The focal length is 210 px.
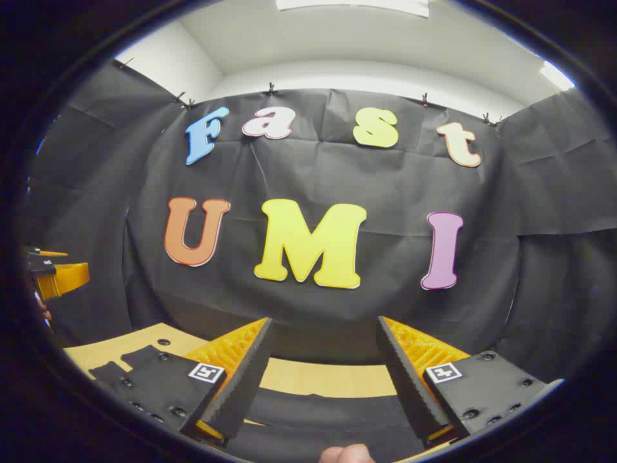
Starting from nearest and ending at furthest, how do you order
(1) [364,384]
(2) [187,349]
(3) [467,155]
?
(1) [364,384], (2) [187,349], (3) [467,155]

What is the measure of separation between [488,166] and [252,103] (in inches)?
46.12

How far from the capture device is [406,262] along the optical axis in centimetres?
60.9

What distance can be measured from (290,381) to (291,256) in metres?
0.473

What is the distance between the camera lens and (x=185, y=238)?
71.3 cm

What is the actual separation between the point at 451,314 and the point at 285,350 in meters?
0.632

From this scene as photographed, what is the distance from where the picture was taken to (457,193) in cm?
63.4

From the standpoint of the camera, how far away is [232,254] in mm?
685

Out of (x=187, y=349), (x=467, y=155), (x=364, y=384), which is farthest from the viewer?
(x=467, y=155)

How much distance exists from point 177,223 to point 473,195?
1209 mm

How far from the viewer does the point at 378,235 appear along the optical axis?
643 millimetres

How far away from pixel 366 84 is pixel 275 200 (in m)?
0.918

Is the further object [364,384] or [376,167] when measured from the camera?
[376,167]

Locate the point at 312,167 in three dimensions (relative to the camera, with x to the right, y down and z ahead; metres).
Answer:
(0.010, -0.268, 0.727)

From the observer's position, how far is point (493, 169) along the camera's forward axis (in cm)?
61.2

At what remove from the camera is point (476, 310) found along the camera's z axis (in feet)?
1.796

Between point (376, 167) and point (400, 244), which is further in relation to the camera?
point (376, 167)

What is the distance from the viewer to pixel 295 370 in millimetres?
546

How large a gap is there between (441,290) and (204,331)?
0.913 meters

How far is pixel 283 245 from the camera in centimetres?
67.2

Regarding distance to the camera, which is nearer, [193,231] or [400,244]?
[400,244]

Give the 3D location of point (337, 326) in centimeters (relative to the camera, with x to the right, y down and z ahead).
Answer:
(8.8, 35.4, 60.1)

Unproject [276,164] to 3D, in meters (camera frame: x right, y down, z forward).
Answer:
(-0.122, -0.282, 0.729)
